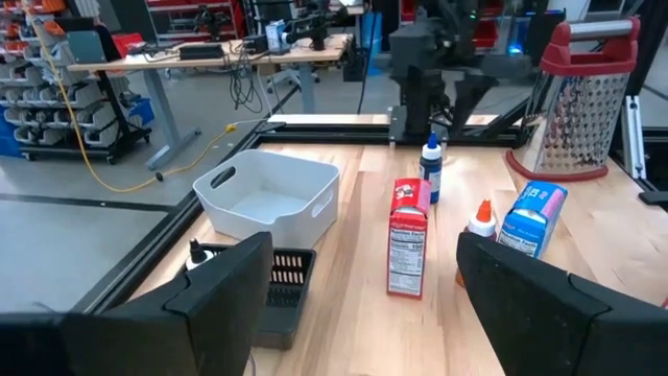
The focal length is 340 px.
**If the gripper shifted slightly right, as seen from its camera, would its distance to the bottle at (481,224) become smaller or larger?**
Smaller.

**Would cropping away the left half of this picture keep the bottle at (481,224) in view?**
Yes.

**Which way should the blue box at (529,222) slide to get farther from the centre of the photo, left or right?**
Right.

